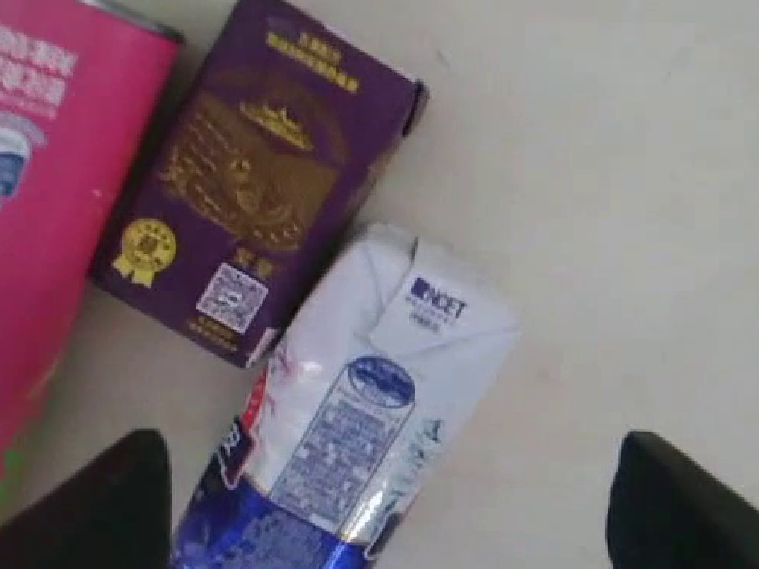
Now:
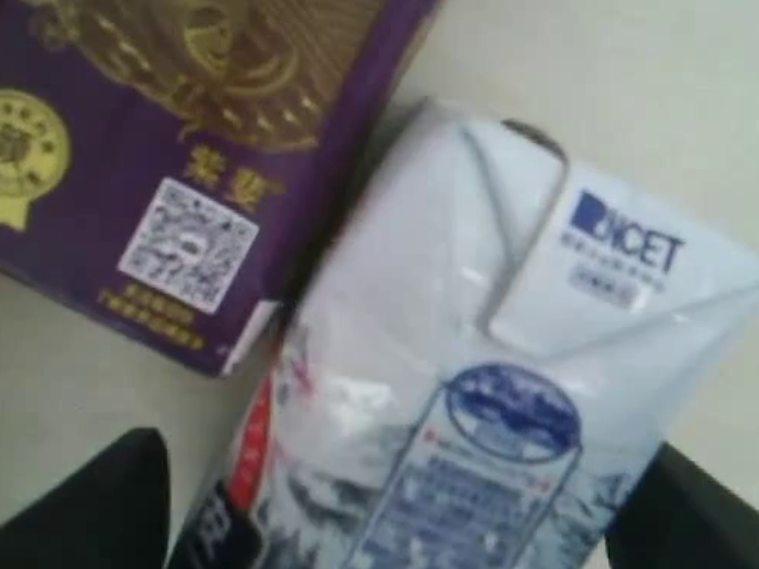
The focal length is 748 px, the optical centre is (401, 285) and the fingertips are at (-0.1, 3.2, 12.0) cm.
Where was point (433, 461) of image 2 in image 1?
[340, 402]
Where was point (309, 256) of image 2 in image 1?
[294, 305]
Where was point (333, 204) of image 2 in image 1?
[312, 278]
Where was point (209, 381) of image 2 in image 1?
[239, 370]
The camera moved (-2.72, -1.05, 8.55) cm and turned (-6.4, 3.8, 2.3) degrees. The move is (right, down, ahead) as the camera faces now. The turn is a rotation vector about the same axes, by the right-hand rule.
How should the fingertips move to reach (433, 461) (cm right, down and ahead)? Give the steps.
Match in image 1: (340, 402)
Lens distortion: small
Without the rotation = (340, 402) rotated by (6.4, -3.8, -2.3) degrees = (294, 321)
Shift in y = 321 - 461 = -140 px
Pixels from centre = 321 - 285 = 36 px
Depth = (focal length · move down - pixels from centre · move ahead) / shift = (748 · (-1.05) - 36 · 8.55) / (-140) = (-785.4 - 307.8) / (-140) = -1093.2 / (-140) = 7.8 cm
Right of the camera = (x - centre x) · depth / focal length = (433 - 401) · 7.8 / 748 = 0.3 cm
Down from the camera = (y - centre y) · depth / focal length = (461 - 285) · 7.8 / 748 = 1.8 cm
Offset = (right, down, depth) - fingertips = (0.3, 1.8, 7.8) - (-0.1, 3.2, 12.0) = (0.4, -1.4, -4.2) cm
Is that point where the fingertips would close? no
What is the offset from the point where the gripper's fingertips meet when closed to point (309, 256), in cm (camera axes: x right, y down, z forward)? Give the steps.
Match in image 1: (294, 305)
Lens distortion: small
Without the rotation = (294, 305) rotated by (6.4, -3.8, -2.3) degrees = (242, 226)
Shift in x = 242 - 309 = -67 px
Pixels from centre = 242 - 401 = -159 px
Depth = (focal length · move right - pixels from centre · move ahead) / shift = (748 · (-2.72) - (-159) · 8.55) / (-67) = (-2034.56 - (-1359.45)) / (-67) = -675.11 / (-67) = 10.1 cm
Right of the camera = (x - centre x) · depth / focal length = (309 - 401) · 10.1 / 748 = -1.2 cm
Down from the camera = (y - centre y) · depth / focal length = (256 - 285) · 10.1 / 748 = -0.4 cm
Offset = (right, down, depth) - fingertips = (-1.2, -0.4, 10.1) - (-0.1, 3.2, 12.0) = (-1.1, -3.6, -1.9) cm
Is that point where the fingertips would close? no
